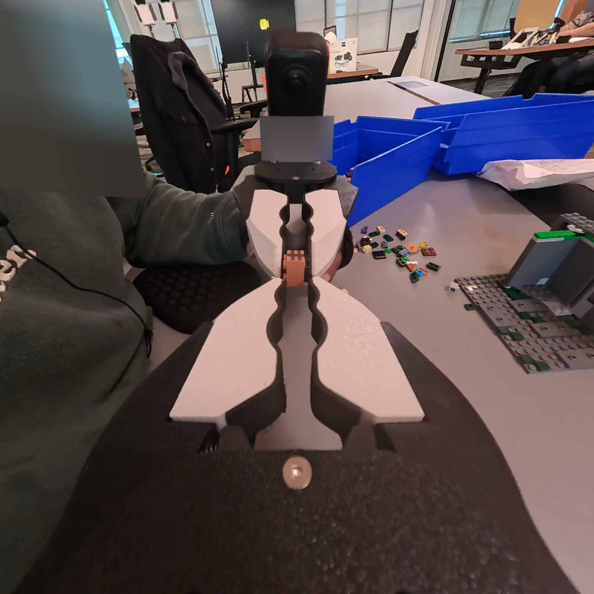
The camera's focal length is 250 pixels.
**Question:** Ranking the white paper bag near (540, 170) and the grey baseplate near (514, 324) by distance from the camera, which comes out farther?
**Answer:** The white paper bag lies farther out.

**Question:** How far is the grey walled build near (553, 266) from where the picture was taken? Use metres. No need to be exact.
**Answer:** Its depth is about 0.26 m.

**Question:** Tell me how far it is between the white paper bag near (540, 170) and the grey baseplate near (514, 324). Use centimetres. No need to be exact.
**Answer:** Straight line: 28 cm.

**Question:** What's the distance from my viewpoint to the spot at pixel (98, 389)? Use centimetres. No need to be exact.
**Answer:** It's 19 cm away.

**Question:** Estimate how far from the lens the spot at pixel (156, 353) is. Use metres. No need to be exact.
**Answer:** Looks like 0.27 m.

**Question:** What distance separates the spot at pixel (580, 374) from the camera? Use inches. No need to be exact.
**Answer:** Close to 8 in.

